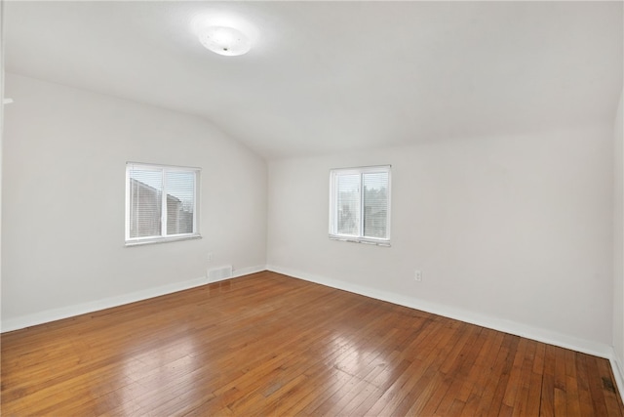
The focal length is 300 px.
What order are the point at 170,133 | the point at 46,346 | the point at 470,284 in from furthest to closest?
the point at 170,133 > the point at 470,284 > the point at 46,346

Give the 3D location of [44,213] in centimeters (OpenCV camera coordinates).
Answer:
(-286, 5, 323)

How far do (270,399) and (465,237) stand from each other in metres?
2.68

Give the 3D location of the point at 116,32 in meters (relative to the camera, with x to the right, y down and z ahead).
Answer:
(-1.54, -1.38, 2.37)

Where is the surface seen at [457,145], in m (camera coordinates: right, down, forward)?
(1.70, -0.73, 3.51)

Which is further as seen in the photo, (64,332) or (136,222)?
(136,222)

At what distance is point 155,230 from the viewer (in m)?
4.21

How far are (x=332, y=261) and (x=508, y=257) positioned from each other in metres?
2.36

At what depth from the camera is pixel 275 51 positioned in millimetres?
2549

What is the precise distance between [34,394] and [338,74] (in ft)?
11.3

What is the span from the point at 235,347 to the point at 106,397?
39.5 inches

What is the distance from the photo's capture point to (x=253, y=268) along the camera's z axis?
17.9ft

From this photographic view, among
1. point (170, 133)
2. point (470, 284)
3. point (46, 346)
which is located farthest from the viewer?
point (170, 133)

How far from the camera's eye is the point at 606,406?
81.7 inches

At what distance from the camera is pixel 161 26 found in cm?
228

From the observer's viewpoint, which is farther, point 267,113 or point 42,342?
point 267,113

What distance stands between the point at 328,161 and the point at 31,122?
141 inches

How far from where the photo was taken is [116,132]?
3.72m

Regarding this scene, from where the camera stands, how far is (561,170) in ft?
9.60

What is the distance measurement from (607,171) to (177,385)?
4.03 meters

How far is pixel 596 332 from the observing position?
2.76m

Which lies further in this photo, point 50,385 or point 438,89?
point 438,89

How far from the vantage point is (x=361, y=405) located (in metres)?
2.04
